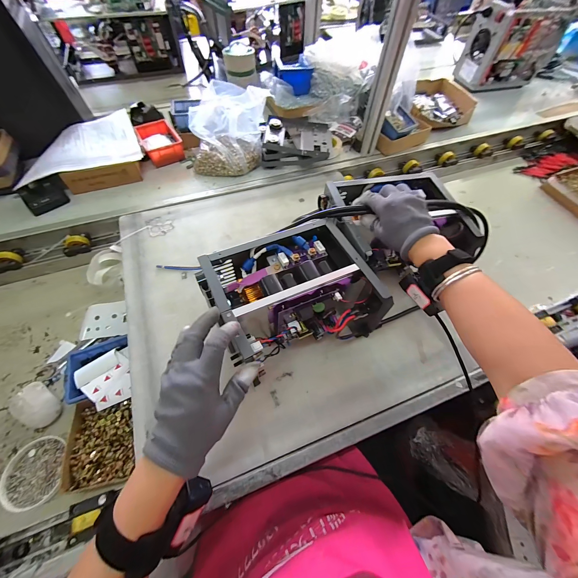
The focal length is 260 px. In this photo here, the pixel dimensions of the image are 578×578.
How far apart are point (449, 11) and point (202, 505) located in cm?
204.2

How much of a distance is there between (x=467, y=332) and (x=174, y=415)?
0.335 m

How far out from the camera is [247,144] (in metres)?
0.709

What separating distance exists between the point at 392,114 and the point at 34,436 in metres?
1.097

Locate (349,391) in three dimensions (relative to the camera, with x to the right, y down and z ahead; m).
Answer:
(0.102, 0.172, 0.435)

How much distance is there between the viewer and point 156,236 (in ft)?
1.946

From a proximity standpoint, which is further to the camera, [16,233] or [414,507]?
[16,233]

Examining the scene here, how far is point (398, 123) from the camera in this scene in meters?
0.749

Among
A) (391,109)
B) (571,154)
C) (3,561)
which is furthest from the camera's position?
(571,154)

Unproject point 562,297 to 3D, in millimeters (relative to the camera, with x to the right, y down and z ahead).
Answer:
(670, 21, 633)

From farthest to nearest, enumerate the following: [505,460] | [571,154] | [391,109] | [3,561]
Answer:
[571,154]
[391,109]
[3,561]
[505,460]

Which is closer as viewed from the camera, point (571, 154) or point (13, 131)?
point (13, 131)

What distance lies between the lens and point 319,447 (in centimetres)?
38.8

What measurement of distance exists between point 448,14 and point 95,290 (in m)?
1.928

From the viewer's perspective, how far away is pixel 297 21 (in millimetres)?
1038

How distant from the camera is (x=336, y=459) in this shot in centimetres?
47.5

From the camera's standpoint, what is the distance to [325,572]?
22.9 centimetres

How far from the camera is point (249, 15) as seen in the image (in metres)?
1.031

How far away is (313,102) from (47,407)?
998 millimetres

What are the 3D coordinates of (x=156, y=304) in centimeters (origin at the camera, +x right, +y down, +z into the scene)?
(-26.3, 3.0, 51.1)

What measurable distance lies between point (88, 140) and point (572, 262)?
4.362ft

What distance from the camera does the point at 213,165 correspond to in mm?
685

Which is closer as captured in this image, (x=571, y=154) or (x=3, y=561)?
(x=3, y=561)
